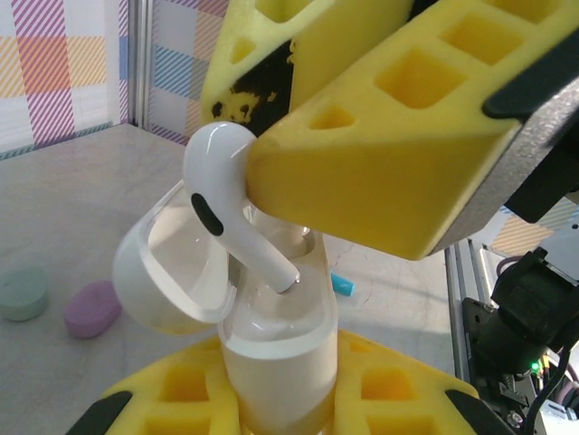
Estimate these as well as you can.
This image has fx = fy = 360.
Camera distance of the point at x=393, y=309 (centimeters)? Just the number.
47.8
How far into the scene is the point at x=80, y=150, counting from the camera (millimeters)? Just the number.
631
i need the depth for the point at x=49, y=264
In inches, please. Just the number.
15.7
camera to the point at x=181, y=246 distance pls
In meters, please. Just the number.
0.066
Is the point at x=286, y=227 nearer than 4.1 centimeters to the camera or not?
Nope.
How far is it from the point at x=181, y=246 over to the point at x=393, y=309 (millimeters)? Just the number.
459
